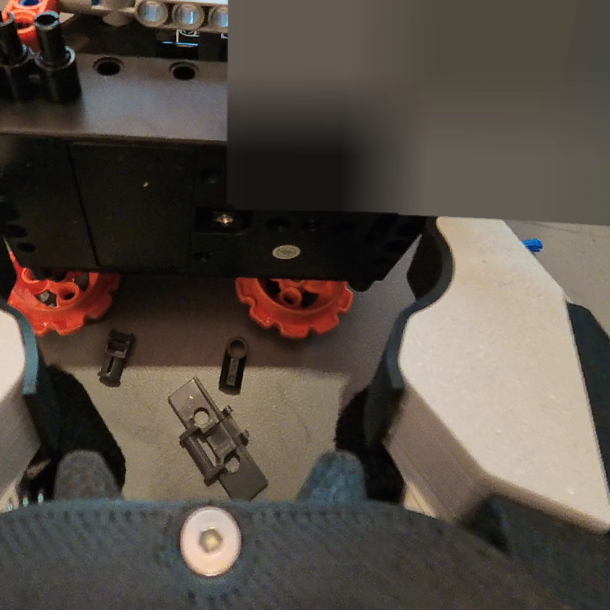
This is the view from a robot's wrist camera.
I want to know how far the black track link at (218,440) is from the camera.
1: 0.318 m
2: 0.162 m
3: 0.227 m
4: 0.446 m
Answer: 2: 0.162 m
Give the 3D distance separating the black track link at (218,440) and the spot at pixel (535,518).
1: 0.310 m
2: 0.156 m
3: 0.110 m
4: 0.220 m
Answer: 3: 0.110 m
Say the depth of the spot at pixel (196,327).
1: 0.171 m
2: 0.353 m
Answer: 1: 0.171 m
